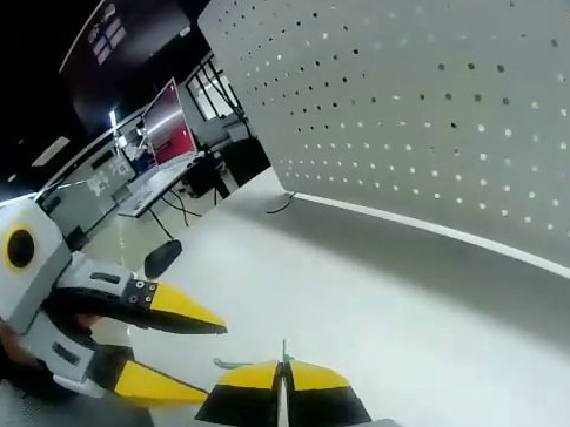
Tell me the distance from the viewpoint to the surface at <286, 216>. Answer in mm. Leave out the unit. 413
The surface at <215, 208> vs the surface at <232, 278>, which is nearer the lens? surface at <232, 278>
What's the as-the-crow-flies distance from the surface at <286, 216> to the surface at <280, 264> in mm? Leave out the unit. 115
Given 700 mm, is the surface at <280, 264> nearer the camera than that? Yep.
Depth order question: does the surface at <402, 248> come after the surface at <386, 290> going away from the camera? Yep.
